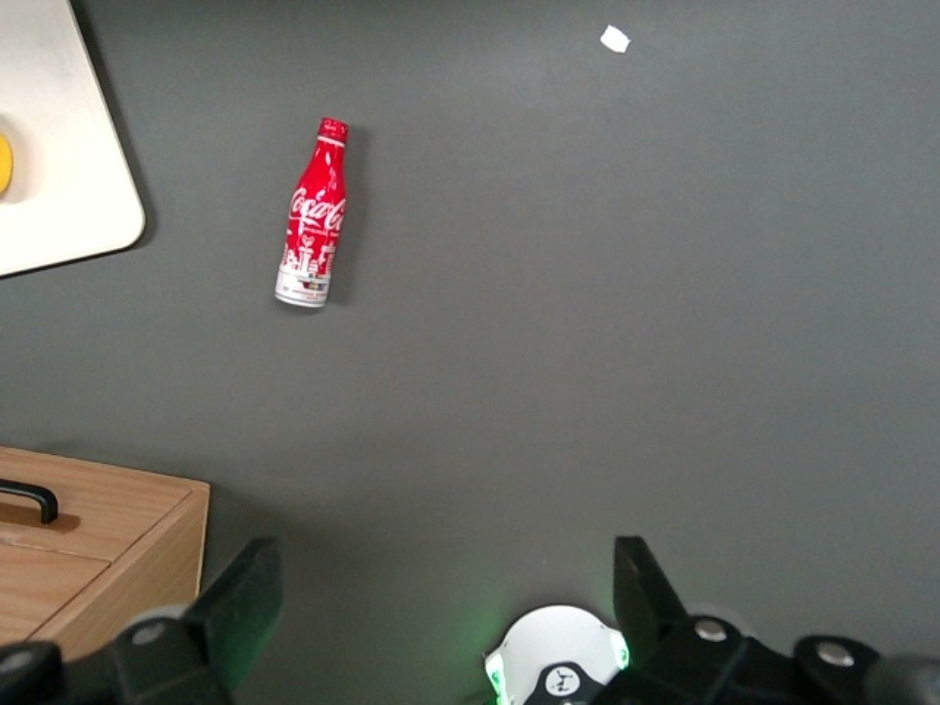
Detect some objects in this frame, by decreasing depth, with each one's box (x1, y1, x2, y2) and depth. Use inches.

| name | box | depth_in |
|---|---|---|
| white tray | [0, 0, 144, 276] | 23.3 |
| white paper scrap | [601, 25, 632, 53] | 22.8 |
| red coca-cola bottle | [275, 118, 348, 307] | 22.2 |
| wooden drawer box | [0, 446, 209, 659] | 21.2 |

